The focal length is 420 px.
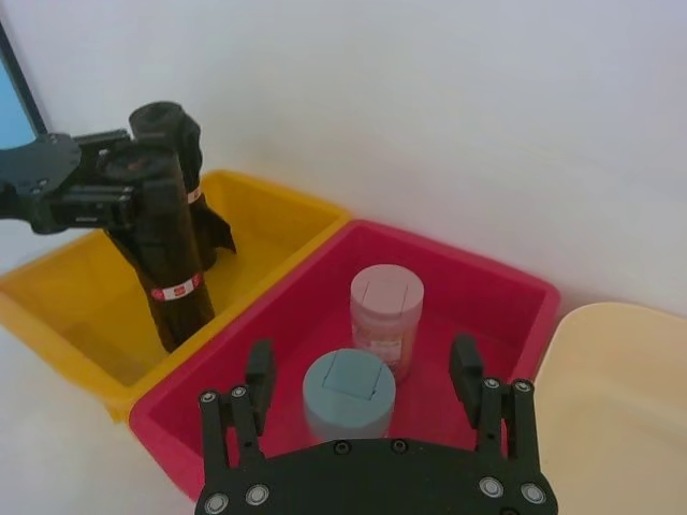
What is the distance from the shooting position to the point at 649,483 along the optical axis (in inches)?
10.36

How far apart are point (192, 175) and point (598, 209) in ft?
1.016

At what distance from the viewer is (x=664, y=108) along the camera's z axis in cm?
22.4

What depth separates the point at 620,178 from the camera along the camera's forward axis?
0.253 m

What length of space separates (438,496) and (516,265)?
0.855 feet

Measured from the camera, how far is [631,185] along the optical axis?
25.1 centimetres

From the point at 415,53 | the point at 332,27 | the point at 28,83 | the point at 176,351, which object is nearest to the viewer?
the point at 176,351

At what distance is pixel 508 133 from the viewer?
28.0 centimetres

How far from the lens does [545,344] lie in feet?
0.879

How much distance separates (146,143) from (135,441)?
0.204 m

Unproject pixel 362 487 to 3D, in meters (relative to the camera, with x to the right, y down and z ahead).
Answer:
(0.004, 0.054, 0.098)

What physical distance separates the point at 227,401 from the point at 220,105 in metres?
0.367

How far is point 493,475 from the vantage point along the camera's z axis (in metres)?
0.100

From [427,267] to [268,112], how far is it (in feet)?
0.686

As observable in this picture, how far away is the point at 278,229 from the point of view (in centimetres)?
44.4

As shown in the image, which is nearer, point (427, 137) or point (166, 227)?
point (166, 227)

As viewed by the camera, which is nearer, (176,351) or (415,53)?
(176,351)

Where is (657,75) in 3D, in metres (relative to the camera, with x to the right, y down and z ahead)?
(0.164, -0.096, 0.219)

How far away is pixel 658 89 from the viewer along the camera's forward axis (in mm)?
222

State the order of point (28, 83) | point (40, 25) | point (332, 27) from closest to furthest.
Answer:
point (332, 27), point (40, 25), point (28, 83)

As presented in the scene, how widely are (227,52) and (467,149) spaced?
246mm

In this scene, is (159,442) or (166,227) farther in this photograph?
(166,227)

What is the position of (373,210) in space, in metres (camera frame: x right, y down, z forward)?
(0.025, -0.043, 0.385)
